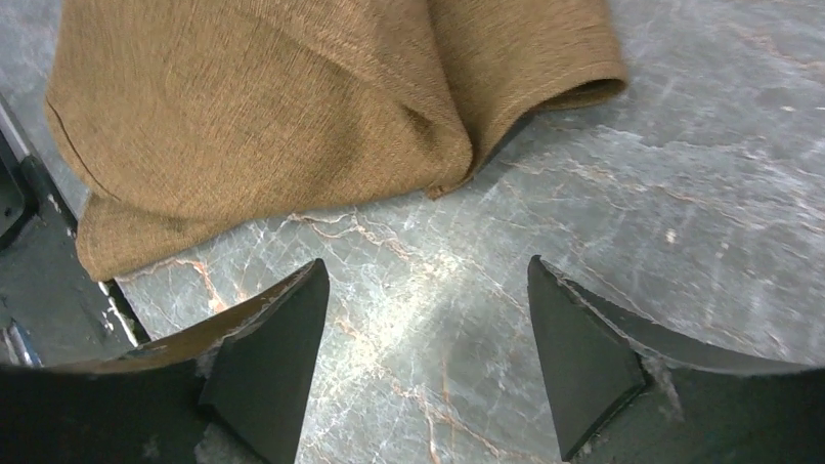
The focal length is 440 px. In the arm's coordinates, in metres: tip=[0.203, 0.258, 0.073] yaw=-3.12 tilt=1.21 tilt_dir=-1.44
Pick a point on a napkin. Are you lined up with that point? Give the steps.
Napkin: pixel (306, 95)
Spot straight below the gripper: (464, 294)
Gap right in the picture ≈ -0.060 m
Gap up in the picture ≈ 0.085 m
Picture right, in the arm's axes = (cos(yaw), sin(yaw)) = (cos(-3.12), sin(-3.12)) = (-1.000, -0.022)
Picture up, in the arm's axes = (-sin(yaw), cos(yaw)) = (0.022, -1.000)
Move = gap right * picture right + gap up * picture up = -0.060 * (-1.000, -0.022) + 0.085 * (0.022, -1.000) = (0.062, -0.084) m
Target = tip + move = (0.203, 0.258) + (0.062, -0.084) = (0.265, 0.174) m
Length of the move = sqrt(0.062^2 + (-0.084)^2) = 0.104 m
Lined up (within 0.02 m)? 0.104 >= 0.02, so no
